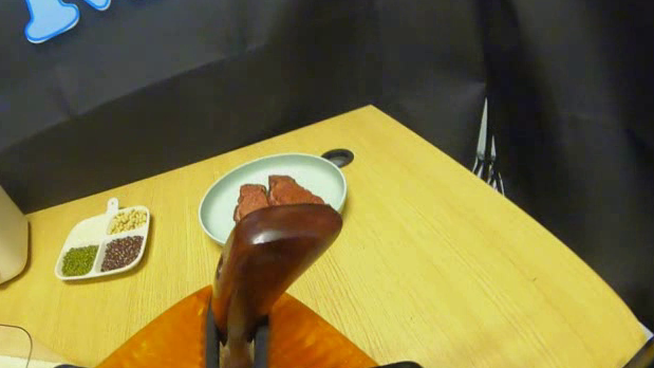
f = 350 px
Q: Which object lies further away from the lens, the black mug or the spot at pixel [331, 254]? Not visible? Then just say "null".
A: null
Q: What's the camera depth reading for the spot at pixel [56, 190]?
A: Around 54.0 cm
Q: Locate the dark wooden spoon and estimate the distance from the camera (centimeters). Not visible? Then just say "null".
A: [271, 252], 8.2 cm
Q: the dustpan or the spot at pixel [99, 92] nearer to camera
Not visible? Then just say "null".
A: null
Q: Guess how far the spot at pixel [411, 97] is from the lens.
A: Around 67.6 cm
